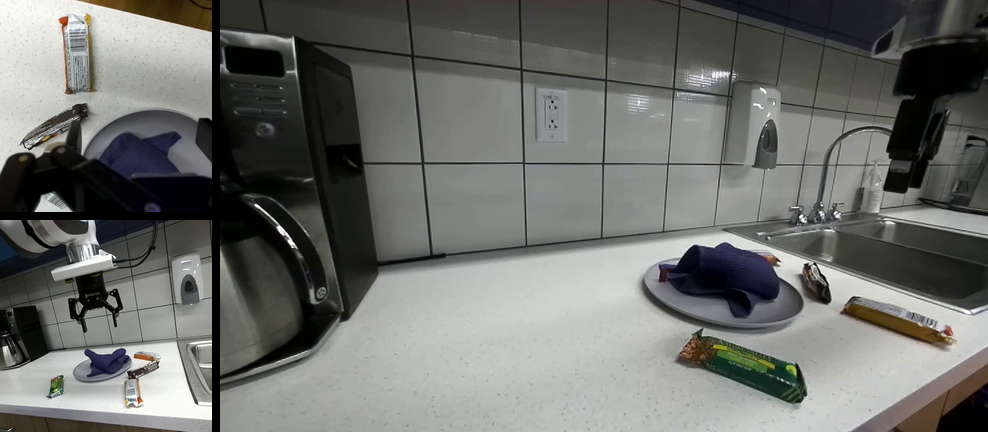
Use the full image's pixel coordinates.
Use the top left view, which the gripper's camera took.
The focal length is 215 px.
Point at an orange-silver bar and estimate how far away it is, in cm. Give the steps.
Position in the image: (78, 56)
Endpoints: (74, 14), (80, 91)
Span in the image = sqrt((80 - 74)^2 + (91 - 14)^2) = 77 px
Actual span: about 11.6 cm
Distance from the camera = focal length * actual span / span in the image = 215 * 11.6 / 77 = 32.4 cm
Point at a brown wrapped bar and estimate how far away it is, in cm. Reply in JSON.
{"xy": [52, 126], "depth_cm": 36.7}
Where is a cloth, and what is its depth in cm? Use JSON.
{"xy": [135, 156], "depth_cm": 35.4}
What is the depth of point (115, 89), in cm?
36.8
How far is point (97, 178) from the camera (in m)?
0.084
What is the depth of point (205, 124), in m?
0.148
